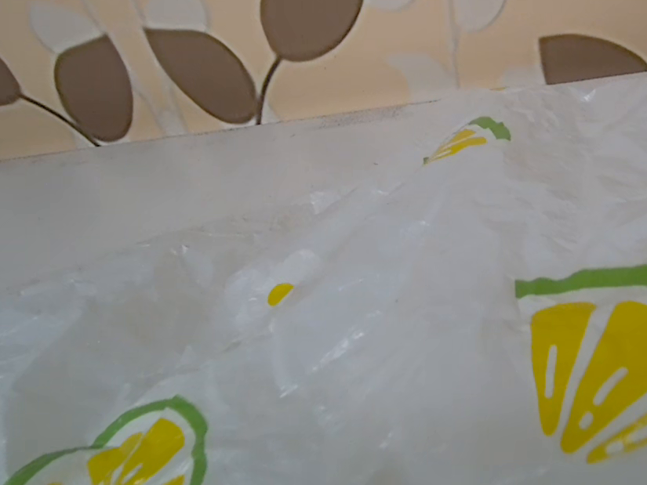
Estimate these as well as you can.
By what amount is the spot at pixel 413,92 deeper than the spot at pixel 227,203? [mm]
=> 63 millimeters
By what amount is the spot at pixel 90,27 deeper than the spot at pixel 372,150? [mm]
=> 119 millimeters
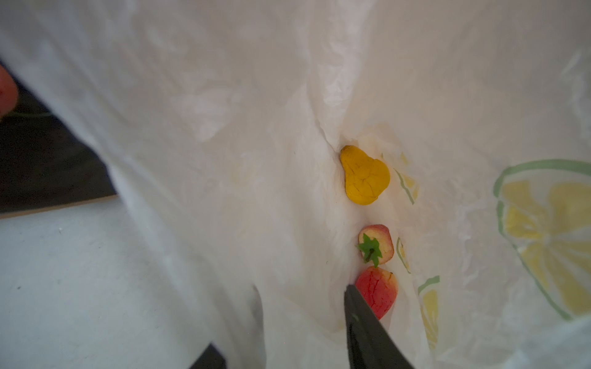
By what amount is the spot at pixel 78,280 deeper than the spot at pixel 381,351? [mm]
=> 63 millimeters
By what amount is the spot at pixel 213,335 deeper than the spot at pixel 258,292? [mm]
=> 35 millimeters
